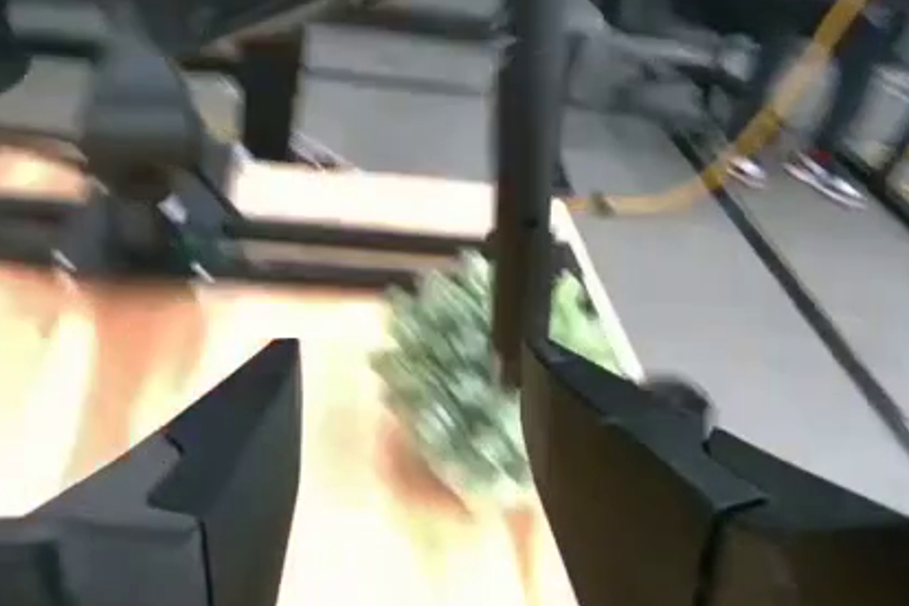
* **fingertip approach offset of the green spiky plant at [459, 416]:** 0.228 m
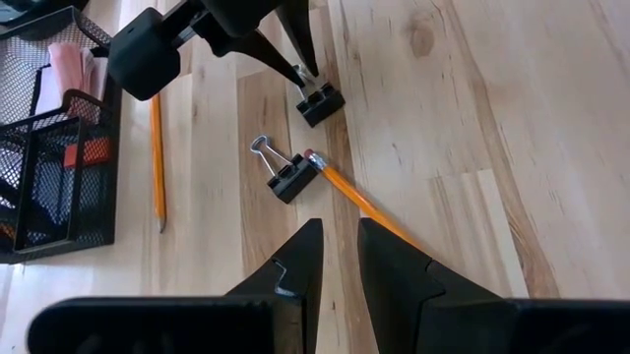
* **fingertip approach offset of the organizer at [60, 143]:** 0.182 m
